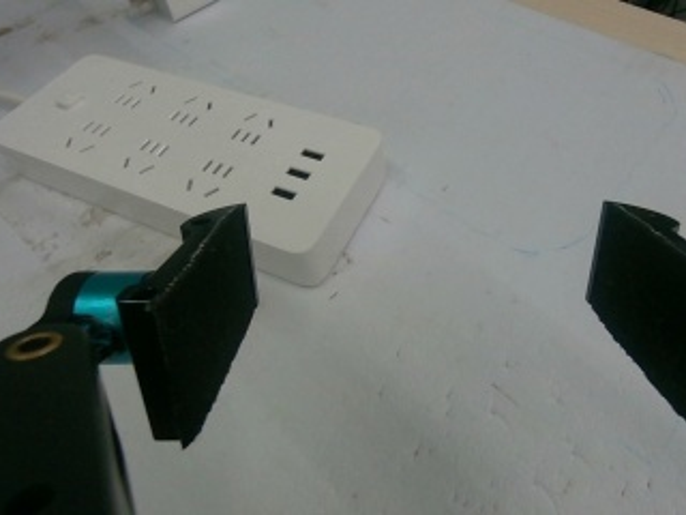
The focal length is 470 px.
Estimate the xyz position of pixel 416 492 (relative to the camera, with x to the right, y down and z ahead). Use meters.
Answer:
(0.028, 0.088, 0.173)

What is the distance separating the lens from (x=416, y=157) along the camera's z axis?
0.271 meters

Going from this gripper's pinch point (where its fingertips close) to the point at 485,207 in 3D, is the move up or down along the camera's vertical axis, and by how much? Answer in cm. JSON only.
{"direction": "up", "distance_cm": 3.3}

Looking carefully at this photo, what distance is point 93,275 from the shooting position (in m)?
0.089

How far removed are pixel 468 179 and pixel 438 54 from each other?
0.122 meters

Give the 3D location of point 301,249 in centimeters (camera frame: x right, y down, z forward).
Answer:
(-1.8, -0.3, 20.7)

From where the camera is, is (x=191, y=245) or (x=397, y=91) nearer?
(x=191, y=245)

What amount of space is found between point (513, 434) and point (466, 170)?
0.145m

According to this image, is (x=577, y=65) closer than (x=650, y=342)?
No

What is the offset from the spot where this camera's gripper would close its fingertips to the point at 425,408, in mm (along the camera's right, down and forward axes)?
(15, 56, 78)

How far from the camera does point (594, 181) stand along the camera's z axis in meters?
0.245

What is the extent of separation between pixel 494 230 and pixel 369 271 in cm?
6.8

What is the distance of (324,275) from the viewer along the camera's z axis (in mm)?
229

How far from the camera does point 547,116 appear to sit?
0.909ft

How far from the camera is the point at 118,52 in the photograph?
0.372m

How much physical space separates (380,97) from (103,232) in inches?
7.26

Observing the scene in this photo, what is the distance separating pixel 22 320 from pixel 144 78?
155mm

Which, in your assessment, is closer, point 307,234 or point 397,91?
point 307,234

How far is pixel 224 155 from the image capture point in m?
0.248

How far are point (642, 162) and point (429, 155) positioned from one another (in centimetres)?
12.0

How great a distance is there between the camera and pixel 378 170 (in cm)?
24.7

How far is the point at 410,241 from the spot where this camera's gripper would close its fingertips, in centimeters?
12.9

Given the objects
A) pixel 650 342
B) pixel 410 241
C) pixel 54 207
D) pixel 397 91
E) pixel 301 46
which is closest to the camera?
pixel 650 342

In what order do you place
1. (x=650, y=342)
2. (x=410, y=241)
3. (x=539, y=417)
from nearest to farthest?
(x=650, y=342), (x=539, y=417), (x=410, y=241)

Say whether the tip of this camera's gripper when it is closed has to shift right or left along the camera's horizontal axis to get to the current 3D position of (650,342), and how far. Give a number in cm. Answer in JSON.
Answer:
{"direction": "right", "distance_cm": 4.3}

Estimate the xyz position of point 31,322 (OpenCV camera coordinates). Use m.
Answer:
(-0.151, 0.032, 0.239)

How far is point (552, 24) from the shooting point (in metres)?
0.333
